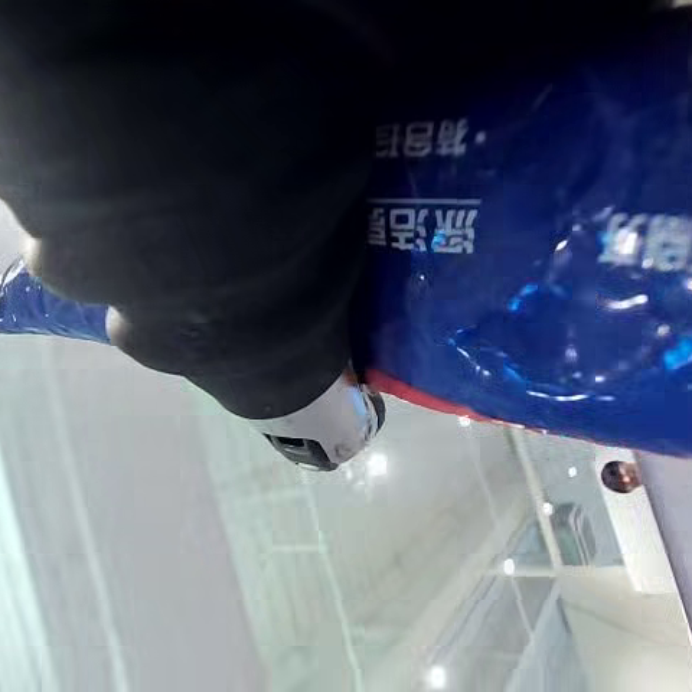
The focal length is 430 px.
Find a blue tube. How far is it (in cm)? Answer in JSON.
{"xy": [594, 290], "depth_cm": 5.6}
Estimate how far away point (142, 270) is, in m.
0.055
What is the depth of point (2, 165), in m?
0.047
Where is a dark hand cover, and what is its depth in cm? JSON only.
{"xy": [193, 216], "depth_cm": 5.2}
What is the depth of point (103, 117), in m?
0.044
